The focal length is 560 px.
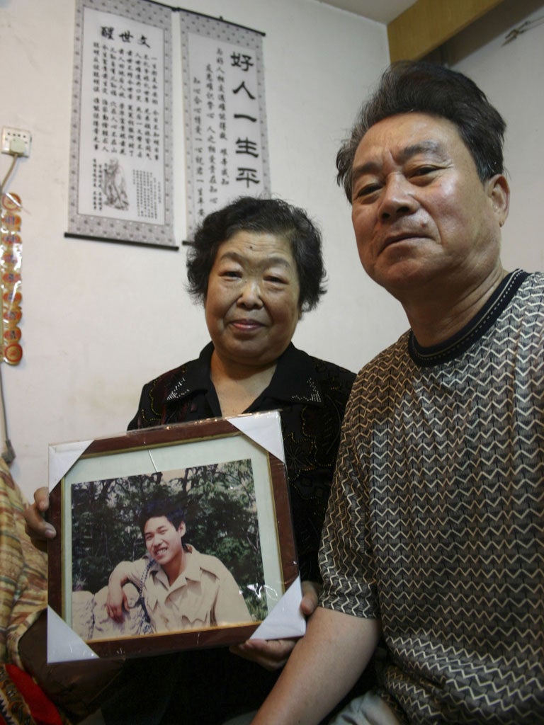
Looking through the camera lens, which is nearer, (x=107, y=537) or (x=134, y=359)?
(x=107, y=537)

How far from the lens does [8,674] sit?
116 centimetres

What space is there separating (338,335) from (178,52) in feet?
4.55

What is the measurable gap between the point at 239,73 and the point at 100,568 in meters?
2.21

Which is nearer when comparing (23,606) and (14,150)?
(23,606)

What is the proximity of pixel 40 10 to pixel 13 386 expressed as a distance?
1.40 metres

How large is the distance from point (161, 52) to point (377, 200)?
5.76 ft

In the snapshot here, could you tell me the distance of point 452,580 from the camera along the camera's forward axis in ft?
2.88

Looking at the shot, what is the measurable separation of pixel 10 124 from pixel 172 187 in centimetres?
60

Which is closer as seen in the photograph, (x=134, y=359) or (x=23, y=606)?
(x=23, y=606)

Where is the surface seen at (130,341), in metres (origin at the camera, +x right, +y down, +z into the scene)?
(-0.53, -0.08, 2.08)

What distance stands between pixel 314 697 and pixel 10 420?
136 cm

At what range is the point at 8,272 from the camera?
1.90 meters

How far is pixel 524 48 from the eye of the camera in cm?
232

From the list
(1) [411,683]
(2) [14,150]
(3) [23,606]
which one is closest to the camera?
(1) [411,683]

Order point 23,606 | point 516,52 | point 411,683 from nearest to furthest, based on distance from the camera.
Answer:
point 411,683 → point 23,606 → point 516,52

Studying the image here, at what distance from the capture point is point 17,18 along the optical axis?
2020mm

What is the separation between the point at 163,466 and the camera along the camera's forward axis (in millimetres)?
1001

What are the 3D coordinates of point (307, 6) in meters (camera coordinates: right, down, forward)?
(0.17, -1.73, 2.71)

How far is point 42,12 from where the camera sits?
2070 millimetres

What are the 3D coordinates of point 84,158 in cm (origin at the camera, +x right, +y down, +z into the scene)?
(-70, -76, 207)

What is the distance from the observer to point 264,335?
1343mm

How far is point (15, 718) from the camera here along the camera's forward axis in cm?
109
